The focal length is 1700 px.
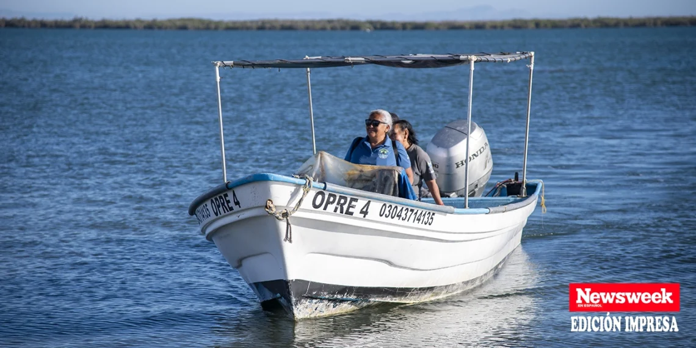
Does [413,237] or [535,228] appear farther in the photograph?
[535,228]

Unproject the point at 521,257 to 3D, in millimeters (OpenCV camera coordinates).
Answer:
(2192, 1052, 21500)

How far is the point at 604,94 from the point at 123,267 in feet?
156

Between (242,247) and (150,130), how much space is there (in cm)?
2993

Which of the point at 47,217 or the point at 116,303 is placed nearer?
the point at 116,303

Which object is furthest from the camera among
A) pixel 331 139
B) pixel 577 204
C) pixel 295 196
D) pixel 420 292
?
pixel 331 139

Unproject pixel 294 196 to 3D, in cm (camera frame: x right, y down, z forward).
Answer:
(-45, 19, 1424)

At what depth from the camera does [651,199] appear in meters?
27.3

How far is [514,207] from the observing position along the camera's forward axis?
728 inches

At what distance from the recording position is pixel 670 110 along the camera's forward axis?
52.8 m

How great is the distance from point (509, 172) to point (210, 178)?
550 centimetres

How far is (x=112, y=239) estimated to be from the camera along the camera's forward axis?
892 inches

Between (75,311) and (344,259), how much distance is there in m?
3.20

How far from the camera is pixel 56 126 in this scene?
46656mm

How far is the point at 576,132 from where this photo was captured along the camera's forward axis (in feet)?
141

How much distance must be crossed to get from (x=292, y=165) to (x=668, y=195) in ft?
27.4

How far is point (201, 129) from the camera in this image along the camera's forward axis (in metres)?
45.6

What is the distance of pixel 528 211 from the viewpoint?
65.7 ft

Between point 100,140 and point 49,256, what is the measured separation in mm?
20259

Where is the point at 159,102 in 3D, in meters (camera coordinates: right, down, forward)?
(-6.76, -2.57, 61.12)

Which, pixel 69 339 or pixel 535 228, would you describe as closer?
pixel 69 339

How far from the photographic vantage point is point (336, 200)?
14.6m

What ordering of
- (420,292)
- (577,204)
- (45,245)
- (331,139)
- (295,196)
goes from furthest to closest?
(331,139) → (577,204) → (45,245) → (420,292) → (295,196)
